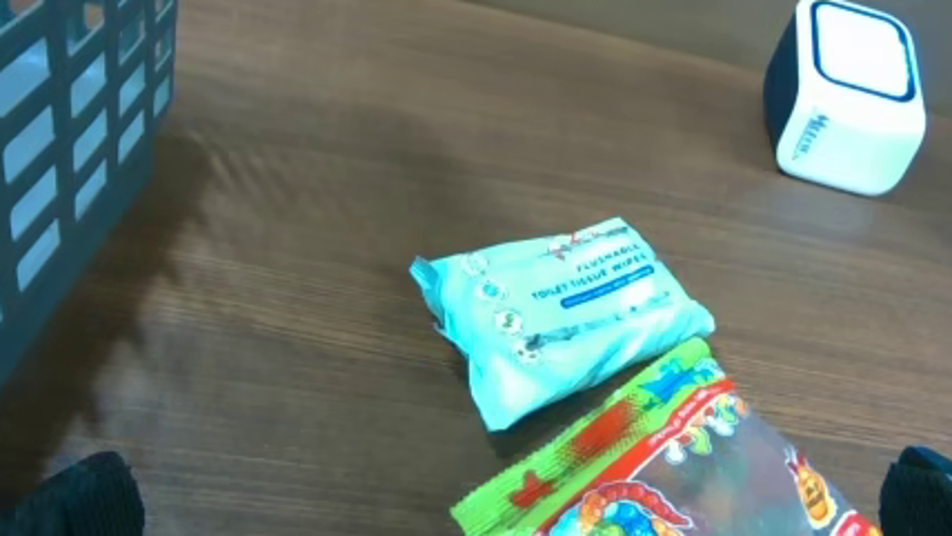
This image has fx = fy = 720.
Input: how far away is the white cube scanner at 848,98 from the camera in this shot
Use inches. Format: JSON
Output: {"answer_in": 18.3}
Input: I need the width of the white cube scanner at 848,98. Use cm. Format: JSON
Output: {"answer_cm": 11.7}
